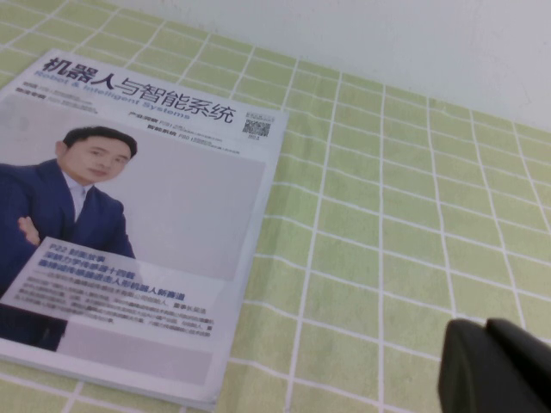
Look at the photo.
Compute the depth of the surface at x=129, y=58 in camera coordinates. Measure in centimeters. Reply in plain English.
The range from the camera to the surface at x=129, y=58 is 48.1 centimeters.
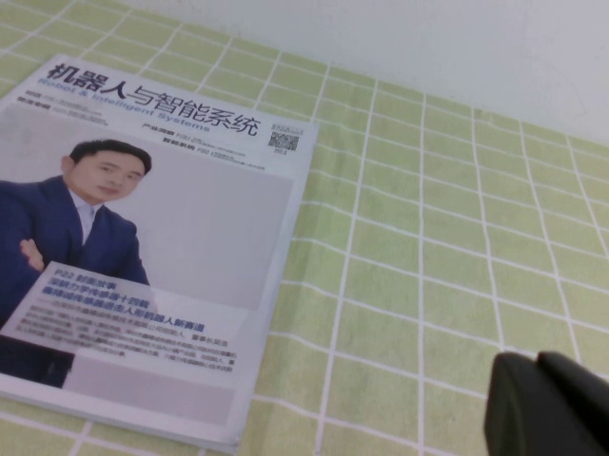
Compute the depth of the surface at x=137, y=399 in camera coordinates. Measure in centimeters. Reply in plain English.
The range from the camera to the surface at x=137, y=399 is 25.0 centimeters.
